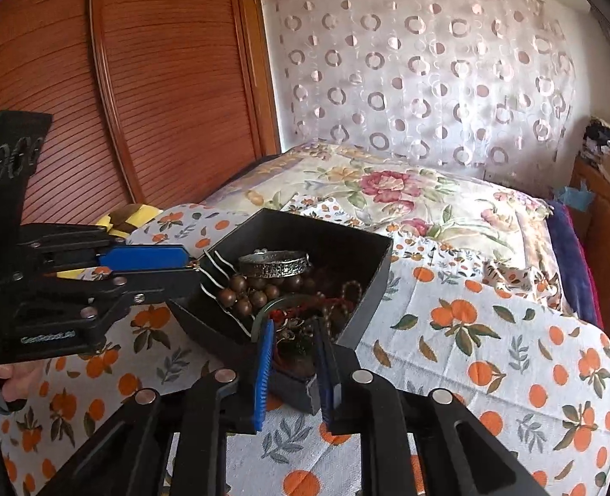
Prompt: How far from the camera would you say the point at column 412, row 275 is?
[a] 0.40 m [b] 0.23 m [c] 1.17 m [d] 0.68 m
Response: b

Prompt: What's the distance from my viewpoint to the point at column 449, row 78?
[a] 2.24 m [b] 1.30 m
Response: b

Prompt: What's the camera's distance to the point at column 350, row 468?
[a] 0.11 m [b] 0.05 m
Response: a

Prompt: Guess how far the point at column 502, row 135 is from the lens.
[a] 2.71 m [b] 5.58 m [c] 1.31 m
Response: c

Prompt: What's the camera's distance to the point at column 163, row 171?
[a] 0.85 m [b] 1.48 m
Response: a

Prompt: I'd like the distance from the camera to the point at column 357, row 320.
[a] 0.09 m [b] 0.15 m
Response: b

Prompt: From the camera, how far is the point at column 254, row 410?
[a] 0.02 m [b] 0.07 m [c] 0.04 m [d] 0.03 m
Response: b

